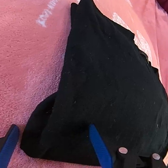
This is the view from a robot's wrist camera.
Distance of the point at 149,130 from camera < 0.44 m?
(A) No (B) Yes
(B)
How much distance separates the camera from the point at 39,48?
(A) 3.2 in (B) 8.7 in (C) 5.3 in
(C)
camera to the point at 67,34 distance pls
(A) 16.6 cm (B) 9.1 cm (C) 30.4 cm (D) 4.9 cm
(A)
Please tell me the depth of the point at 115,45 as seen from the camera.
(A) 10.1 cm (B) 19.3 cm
(B)
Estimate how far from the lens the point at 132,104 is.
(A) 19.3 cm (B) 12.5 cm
(A)
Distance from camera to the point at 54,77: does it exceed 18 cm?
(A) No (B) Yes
(A)
